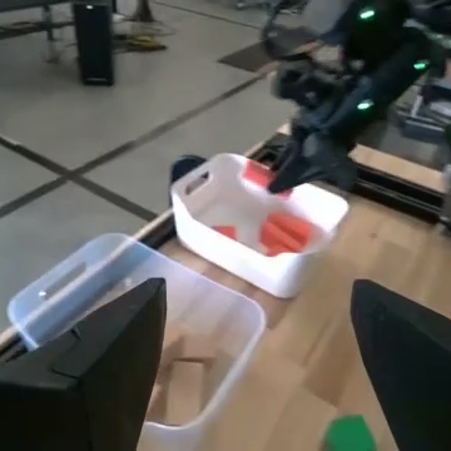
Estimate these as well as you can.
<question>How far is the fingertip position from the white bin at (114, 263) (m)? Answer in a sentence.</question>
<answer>From the end effector fingertips to the white bin at (114, 263) it is 0.366 m.</answer>
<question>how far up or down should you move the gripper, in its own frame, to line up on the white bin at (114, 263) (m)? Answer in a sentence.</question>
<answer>In the end effector's frame, the vertical correction needed to align with the white bin at (114, 263) is 0.133 m down.</answer>
